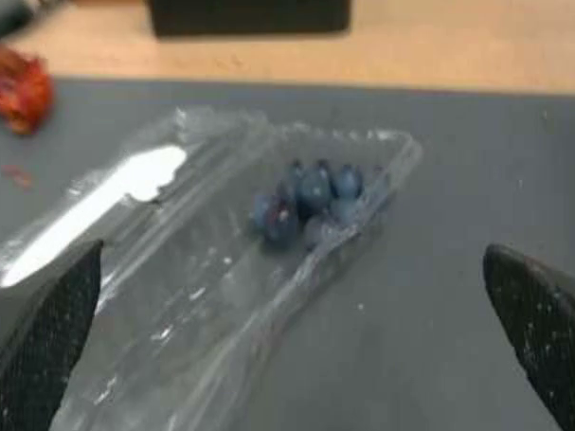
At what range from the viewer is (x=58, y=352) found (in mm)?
93

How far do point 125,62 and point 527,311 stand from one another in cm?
47.0

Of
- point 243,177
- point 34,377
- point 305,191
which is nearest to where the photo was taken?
point 34,377

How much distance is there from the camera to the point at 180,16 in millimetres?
511

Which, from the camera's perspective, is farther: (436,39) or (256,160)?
(436,39)

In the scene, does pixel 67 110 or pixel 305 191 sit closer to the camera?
pixel 305 191

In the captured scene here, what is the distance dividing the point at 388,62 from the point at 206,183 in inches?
8.32

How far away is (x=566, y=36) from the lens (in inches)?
17.90

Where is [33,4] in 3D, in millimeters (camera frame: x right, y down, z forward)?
(-355, -222, 621)

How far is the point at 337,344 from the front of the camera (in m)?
0.228

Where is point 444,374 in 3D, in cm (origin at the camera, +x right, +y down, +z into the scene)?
(7.1, 5.5, 21.4)

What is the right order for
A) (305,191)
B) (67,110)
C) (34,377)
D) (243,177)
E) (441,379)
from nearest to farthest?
(34,377), (441,379), (305,191), (243,177), (67,110)

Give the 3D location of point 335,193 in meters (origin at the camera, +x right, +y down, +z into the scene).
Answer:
(0.028, -0.009, 0.279)

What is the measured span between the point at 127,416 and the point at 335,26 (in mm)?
380

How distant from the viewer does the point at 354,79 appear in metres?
0.422

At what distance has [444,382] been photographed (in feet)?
0.692

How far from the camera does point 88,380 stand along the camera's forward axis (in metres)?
0.219

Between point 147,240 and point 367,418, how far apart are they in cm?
16.0

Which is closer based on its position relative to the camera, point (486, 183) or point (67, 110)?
point (486, 183)

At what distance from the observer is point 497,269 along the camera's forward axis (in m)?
0.116

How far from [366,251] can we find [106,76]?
0.332 metres

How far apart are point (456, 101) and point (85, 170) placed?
29.6 centimetres

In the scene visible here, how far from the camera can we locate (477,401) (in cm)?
20.4
